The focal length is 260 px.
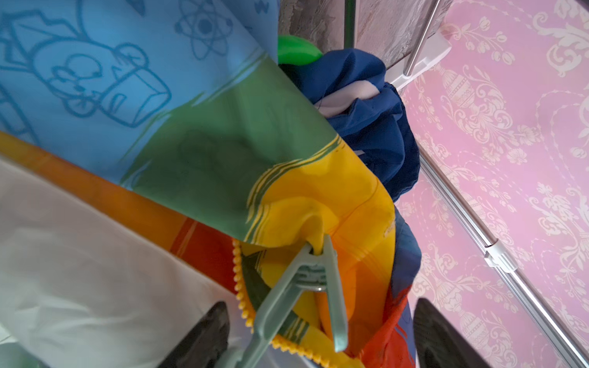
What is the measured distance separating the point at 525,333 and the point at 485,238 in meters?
0.615

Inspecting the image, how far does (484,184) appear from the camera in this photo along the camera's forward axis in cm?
68.9

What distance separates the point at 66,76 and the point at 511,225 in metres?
0.917

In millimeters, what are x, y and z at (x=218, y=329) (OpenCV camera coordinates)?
(-24, 44, 91)

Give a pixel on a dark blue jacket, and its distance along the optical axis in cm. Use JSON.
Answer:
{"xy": [368, 115], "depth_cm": 20.3}

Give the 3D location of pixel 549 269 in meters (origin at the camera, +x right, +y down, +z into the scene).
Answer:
(0.680, 0.214, 0.641)

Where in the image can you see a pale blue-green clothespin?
(307,284)

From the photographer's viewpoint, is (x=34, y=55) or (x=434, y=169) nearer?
(x=34, y=55)

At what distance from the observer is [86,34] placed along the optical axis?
86mm

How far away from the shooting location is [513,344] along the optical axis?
77.3cm

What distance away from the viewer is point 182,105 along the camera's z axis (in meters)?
0.104

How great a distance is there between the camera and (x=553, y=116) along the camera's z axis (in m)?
0.425

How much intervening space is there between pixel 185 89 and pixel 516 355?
1.113 metres

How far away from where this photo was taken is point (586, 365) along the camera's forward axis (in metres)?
0.391

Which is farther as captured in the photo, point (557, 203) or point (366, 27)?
point (557, 203)

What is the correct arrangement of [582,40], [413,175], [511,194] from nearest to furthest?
[413,175] → [582,40] → [511,194]

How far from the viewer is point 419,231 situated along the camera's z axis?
86.3 cm

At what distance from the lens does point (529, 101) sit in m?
0.449

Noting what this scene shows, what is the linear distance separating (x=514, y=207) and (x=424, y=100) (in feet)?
1.187
